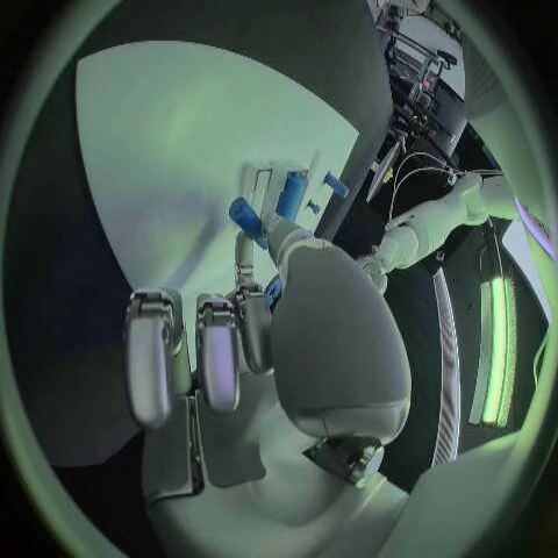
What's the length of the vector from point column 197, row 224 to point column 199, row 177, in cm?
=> About 3.4 centimetres
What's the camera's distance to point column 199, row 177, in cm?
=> About 9.5 centimetres
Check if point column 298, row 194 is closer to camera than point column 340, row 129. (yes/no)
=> Yes
